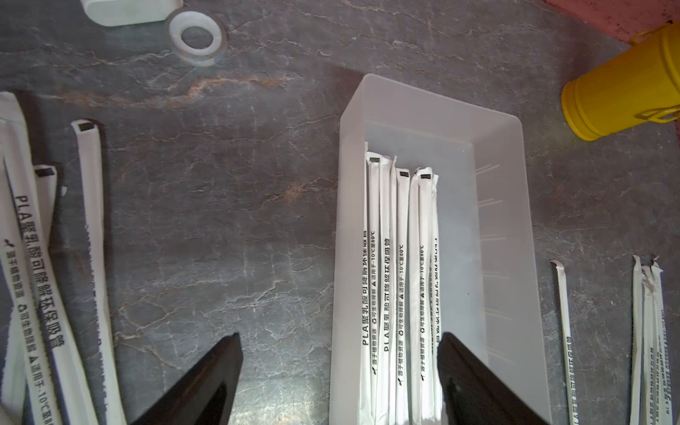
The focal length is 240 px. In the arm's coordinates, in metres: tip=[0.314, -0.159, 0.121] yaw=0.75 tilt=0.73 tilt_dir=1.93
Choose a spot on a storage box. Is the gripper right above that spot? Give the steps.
Storage box: pixel (454, 136)
Going straight down, the gripper lands at: (295, 301)
Gap right in the picture ≈ 0.175 m
Gap up in the picture ≈ 0.160 m
Picture right, in the arm's axes = (cos(yaw), sin(yaw)) = (cos(0.75), sin(0.75)) = (0.732, 0.682)
Picture up, in the arm's axes = (-sin(yaw), cos(yaw)) = (-0.682, 0.732)
Move = gap right · picture right + gap up · picture up = 0.175 · (0.732, 0.682) + 0.160 · (-0.682, 0.732) = (0.019, 0.236) m
Goal = tip + move = (0.314, -0.159) + (0.019, 0.236) = (0.333, 0.077) m
Distance to move = √(0.019² + 0.236²) = 0.237 m
Lined up (within 0.02 m)? 0.237 ≥ 0.02, so no
